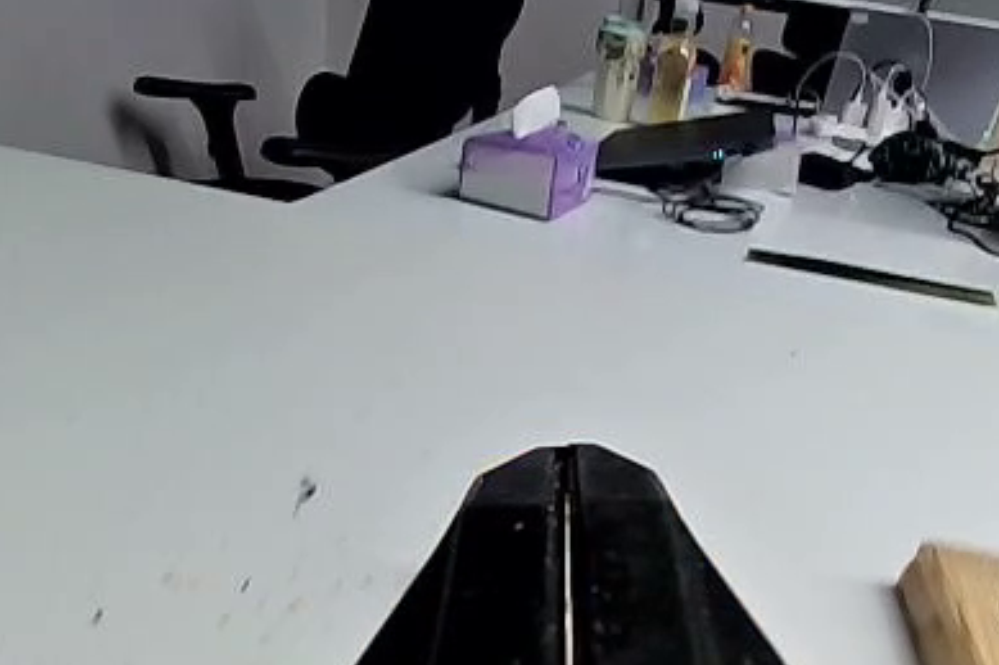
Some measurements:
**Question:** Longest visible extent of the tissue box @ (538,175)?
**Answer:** Approximately 126 millimetres.

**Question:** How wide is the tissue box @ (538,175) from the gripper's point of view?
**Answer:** Approximately 70 millimetres.

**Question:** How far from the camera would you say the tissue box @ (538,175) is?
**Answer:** Approximately 676 millimetres.

